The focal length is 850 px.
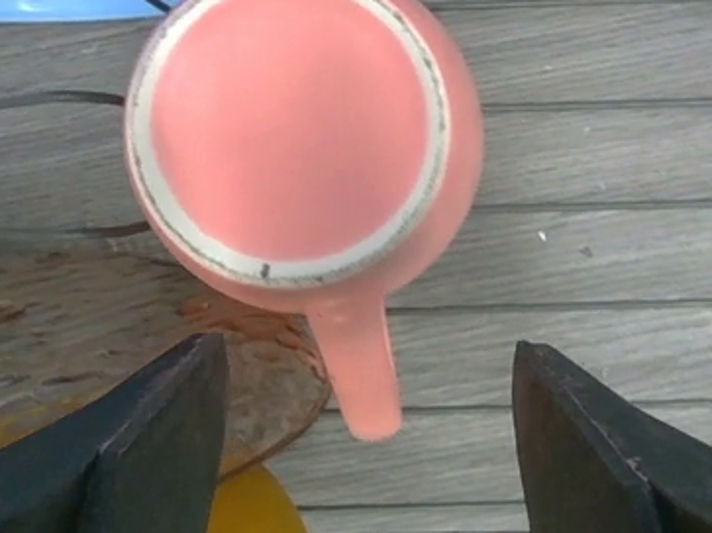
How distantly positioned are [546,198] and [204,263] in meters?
0.15

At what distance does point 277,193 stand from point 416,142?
2.6 cm

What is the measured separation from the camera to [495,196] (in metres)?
0.27

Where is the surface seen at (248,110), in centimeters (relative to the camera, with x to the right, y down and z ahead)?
(-1.9, -2.8, 15.0)

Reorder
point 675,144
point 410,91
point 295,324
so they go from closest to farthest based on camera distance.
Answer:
point 410,91 < point 295,324 < point 675,144

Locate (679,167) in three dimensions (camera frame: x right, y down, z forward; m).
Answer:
(0.104, -0.032, 0.269)

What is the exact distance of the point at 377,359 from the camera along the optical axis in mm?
178

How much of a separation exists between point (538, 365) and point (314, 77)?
0.207 ft

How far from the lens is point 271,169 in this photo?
151mm

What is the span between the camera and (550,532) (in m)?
0.12

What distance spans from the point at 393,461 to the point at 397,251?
0.482 feet

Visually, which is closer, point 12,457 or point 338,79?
point 12,457

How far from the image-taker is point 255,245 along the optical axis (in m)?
0.15

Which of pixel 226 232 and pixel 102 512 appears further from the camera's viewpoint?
pixel 226 232

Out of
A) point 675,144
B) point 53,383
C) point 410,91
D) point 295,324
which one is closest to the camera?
point 410,91

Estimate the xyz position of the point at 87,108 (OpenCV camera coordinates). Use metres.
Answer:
(-0.087, -0.052, 0.278)

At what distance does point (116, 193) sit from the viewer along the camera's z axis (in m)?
0.28

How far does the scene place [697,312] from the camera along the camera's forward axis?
27.4 cm

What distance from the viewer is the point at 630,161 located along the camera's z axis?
270 millimetres

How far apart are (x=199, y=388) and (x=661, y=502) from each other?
7.4cm

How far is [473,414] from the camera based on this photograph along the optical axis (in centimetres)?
28.1

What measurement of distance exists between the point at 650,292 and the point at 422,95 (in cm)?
15.6

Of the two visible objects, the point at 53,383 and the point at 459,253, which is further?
the point at 459,253
